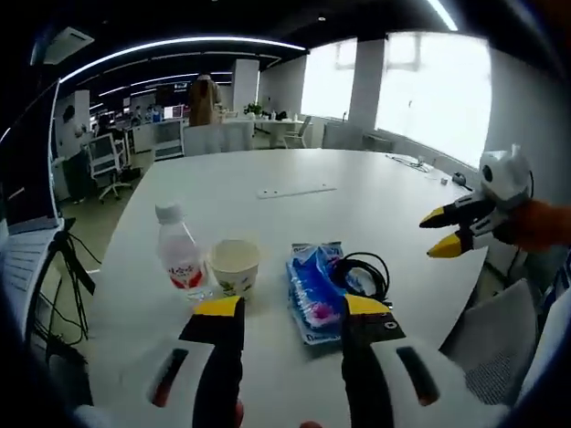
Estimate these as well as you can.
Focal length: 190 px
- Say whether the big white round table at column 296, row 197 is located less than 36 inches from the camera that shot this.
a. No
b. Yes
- b
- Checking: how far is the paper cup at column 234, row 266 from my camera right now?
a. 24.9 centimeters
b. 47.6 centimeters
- a
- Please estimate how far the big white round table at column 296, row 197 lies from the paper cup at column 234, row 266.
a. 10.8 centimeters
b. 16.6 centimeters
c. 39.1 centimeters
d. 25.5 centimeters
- c
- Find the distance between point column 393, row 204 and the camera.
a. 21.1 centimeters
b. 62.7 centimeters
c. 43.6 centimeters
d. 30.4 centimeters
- b
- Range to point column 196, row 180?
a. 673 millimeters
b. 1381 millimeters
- a
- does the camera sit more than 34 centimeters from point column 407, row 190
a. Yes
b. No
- a
